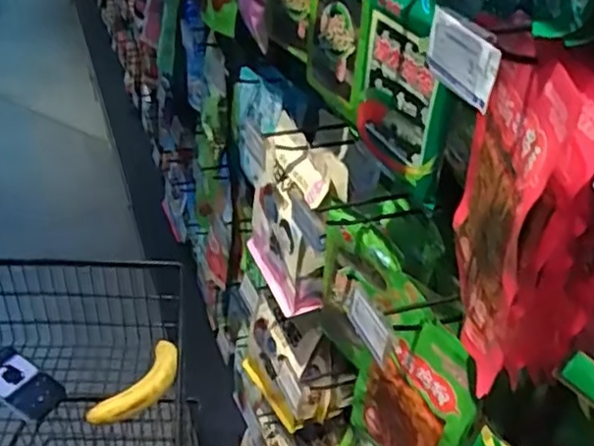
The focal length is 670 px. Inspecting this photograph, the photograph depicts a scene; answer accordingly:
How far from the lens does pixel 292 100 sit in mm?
1115

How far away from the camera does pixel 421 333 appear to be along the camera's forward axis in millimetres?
674

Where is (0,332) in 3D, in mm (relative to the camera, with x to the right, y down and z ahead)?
(-513, 189, 1131)

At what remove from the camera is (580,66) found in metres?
0.43

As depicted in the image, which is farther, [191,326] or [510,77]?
[191,326]

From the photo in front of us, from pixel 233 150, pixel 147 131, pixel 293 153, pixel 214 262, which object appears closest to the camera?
pixel 293 153

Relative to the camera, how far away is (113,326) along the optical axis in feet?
3.79

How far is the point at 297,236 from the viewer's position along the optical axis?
91.2 cm

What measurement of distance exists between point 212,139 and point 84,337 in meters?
0.45

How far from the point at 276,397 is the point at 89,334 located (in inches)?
14.30

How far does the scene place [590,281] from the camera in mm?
514

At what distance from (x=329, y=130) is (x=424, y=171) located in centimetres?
35.5

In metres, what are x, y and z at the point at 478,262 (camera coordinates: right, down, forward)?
(0.149, 0.033, 0.555)

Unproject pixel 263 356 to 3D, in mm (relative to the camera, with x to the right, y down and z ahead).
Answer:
(-63, 251, 1257)

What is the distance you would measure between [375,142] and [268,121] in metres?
0.42

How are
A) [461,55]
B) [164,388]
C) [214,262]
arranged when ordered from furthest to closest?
[214,262], [164,388], [461,55]

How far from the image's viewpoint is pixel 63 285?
1.09 meters

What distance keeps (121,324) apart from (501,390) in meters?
0.71

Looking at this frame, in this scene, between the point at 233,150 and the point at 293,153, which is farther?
the point at 233,150

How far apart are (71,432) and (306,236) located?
0.84 metres

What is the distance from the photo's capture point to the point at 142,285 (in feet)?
3.65

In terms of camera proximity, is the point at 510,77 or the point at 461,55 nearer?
the point at 461,55

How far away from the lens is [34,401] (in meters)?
1.07
